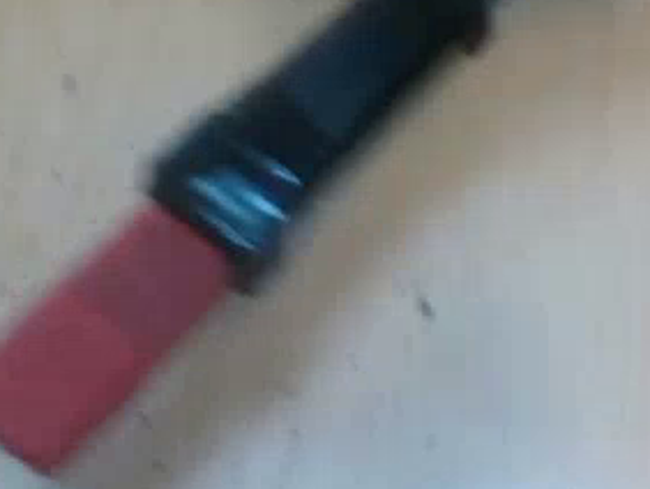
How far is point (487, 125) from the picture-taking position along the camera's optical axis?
334mm

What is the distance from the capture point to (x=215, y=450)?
0.310 m

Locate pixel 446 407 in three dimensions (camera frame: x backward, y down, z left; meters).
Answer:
(-0.308, 0.036, -0.027)

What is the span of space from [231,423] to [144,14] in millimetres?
109

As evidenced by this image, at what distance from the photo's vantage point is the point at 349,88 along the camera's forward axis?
9.91 inches

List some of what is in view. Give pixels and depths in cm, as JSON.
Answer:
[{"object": "holder", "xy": [326, 91], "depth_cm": 25.1}, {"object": "wooden table", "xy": [623, 287], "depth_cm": 31.5}]

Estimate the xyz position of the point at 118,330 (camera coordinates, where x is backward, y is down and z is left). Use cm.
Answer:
(-24.0, 1.5, 3.5)

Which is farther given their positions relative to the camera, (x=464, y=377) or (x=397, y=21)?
(x=464, y=377)

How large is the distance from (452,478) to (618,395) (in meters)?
0.041

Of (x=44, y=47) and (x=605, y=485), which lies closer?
(x=605, y=485)

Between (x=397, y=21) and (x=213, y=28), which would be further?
(x=213, y=28)

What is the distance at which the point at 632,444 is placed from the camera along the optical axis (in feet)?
0.989

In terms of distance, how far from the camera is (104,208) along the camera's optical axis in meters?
0.334

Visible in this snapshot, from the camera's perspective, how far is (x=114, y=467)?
0.310 meters

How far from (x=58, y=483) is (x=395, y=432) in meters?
0.073

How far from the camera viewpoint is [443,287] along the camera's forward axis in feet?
1.047

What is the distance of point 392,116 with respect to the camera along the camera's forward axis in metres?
0.258

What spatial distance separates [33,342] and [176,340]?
0.024 m
